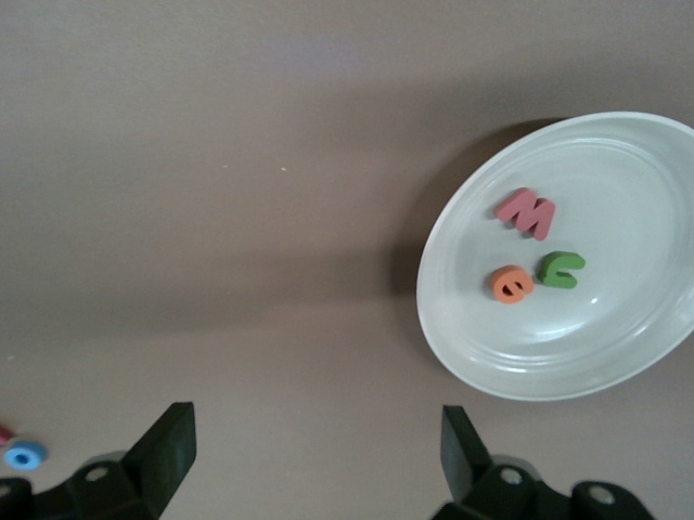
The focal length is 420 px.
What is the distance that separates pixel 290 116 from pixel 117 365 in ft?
0.716

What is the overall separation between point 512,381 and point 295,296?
16.9 cm

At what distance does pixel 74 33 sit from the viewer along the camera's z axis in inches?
8.33

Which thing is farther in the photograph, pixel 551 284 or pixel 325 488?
pixel 325 488

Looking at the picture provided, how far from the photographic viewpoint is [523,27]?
219 millimetres

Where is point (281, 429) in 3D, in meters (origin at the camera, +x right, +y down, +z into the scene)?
(-0.055, 0.135, 0.336)

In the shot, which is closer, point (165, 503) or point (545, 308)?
point (165, 503)

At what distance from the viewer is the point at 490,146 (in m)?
0.245

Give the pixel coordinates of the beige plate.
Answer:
(607,359)

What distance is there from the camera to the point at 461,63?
225mm

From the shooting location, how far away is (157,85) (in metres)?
0.224

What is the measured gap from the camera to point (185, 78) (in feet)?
0.731

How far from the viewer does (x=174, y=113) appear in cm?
23.0

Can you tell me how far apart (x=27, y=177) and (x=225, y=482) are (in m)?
0.281

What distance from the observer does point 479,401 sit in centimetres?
33.1

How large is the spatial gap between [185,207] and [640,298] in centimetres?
30.8

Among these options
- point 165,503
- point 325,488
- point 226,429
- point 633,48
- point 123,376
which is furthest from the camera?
point 325,488

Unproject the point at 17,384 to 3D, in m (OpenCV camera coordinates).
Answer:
(-0.244, 0.090, 0.306)
